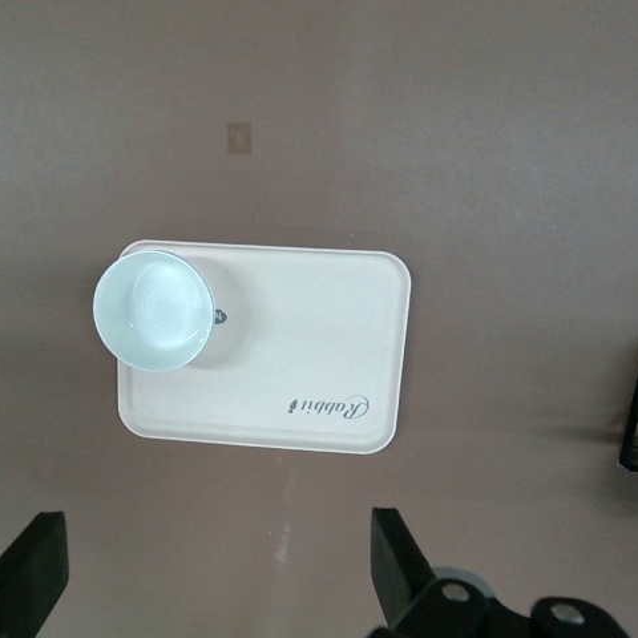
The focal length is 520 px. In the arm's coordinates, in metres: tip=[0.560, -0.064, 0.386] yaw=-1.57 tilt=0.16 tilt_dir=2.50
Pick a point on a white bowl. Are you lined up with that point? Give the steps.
White bowl: pixel (153, 302)
Where the gripper would land: (280, 302)
Gap right in the picture ≈ -0.132 m
Gap up in the picture ≈ 0.004 m
Picture right, in the arm's axes = (cos(yaw), sin(yaw)) = (cos(-1.57), sin(-1.57)) = (0.001, -1.000)
Picture up, in the arm's axes = (-sin(yaw), cos(yaw)) = (1.000, 0.001)
Move = gap right · picture right + gap up · picture up = -0.132 · (0.001, -1.000) + 0.004 · (1.000, 0.001) = (0.004, 0.132) m
New position = tip + move = (0.560, -0.064) + (0.004, 0.132) = (0.564, 0.068) m
Distance to move = √(0.004² + 0.132²) = 0.132 m
Lined up (within 0.02 m)? 0.132 ≥ 0.02, so no
